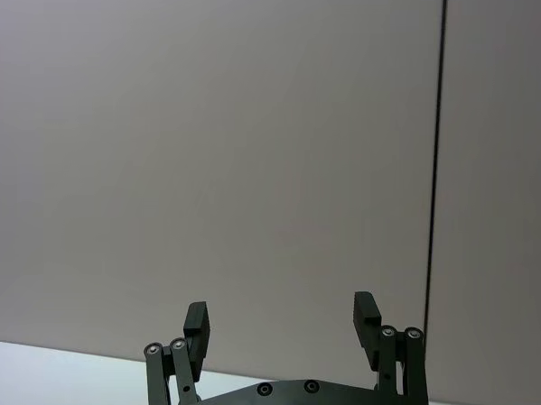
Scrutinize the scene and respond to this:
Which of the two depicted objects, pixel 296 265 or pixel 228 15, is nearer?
pixel 228 15

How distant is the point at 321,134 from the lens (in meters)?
0.39

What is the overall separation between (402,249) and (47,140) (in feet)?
1.57

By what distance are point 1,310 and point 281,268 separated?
0.49 meters

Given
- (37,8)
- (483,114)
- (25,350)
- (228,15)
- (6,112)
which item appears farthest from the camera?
(25,350)

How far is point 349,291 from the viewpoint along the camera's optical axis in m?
0.43

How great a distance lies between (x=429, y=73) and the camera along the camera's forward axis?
34.9cm

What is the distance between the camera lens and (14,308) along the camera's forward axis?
0.58 meters

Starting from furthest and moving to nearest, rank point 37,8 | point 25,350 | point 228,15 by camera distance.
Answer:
point 25,350, point 37,8, point 228,15

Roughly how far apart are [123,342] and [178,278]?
0.16 m

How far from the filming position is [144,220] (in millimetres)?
480

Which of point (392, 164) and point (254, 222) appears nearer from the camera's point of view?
point (392, 164)

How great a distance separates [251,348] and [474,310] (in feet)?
0.94

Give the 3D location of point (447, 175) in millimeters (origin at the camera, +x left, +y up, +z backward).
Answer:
(-185, 28, -369)

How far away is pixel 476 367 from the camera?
41.7cm

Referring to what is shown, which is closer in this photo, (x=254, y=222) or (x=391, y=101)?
(x=391, y=101)

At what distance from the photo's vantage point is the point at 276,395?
0.10 meters

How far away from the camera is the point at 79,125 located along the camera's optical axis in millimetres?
463

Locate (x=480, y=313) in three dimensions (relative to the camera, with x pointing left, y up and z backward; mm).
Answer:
(-238, -126, -399)

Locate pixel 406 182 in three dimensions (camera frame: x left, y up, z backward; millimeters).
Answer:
(-147, 21, -381)

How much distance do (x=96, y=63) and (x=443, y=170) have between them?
1.388 feet

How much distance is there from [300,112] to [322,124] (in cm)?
2.8

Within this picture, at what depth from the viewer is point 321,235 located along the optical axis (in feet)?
1.39
